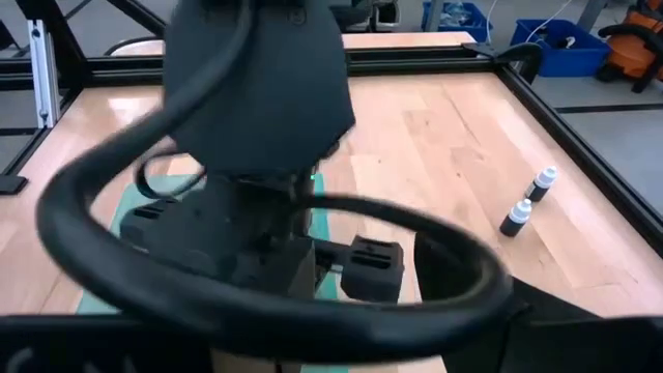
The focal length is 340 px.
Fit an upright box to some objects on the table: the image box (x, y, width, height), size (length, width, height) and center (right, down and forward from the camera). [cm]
small black bottle: [499, 199, 32, 38], [2.0, 1.6, 4.1], [19.5, 3.6, 34.8] cm

